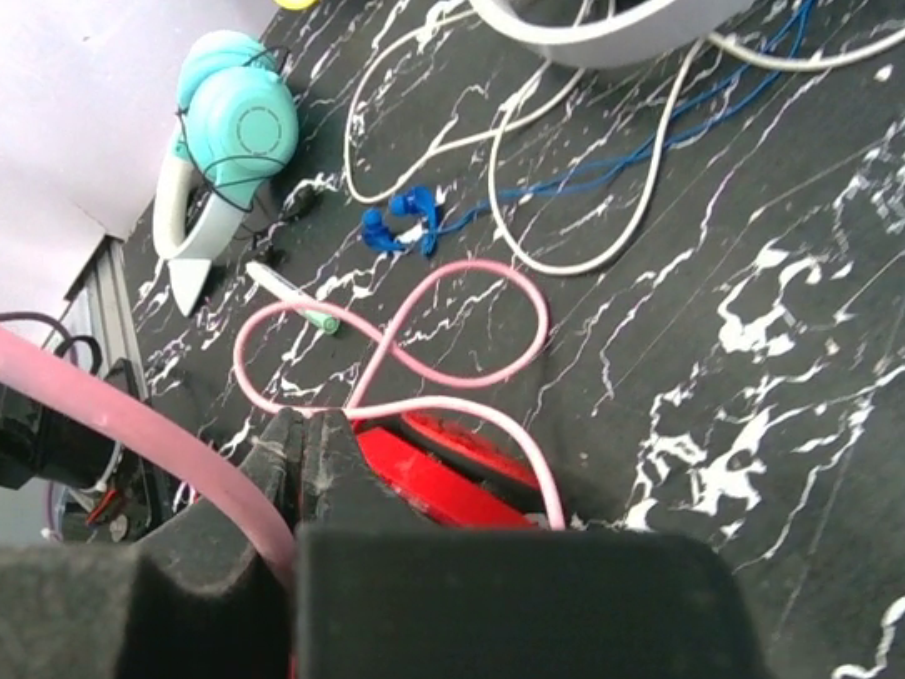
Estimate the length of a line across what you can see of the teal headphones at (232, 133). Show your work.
Real size: about 19.1 cm
Edges: (204, 277), (252, 38)
Size in pixels = sqrt((252 - 204)^2 + (277 - 38)^2) = 244 px
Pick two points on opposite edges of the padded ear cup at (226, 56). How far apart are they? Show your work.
Real size: about 7.1 cm
Edges: (178, 80), (258, 41)
Size in pixels = sqrt((258 - 178)^2 + (80 - 41)^2) = 89 px
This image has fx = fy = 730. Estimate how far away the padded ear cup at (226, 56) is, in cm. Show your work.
Depth = focal length * real size / size in pixels = 730 * 7.1 / 89 = 58.2 cm
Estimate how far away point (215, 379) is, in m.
0.519
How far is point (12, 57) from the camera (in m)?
0.667
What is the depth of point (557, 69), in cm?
37.3
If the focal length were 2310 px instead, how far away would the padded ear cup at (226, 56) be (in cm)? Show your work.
Depth = focal length * real size / size in pixels = 2310 * 7.1 / 89 = 184.3 cm
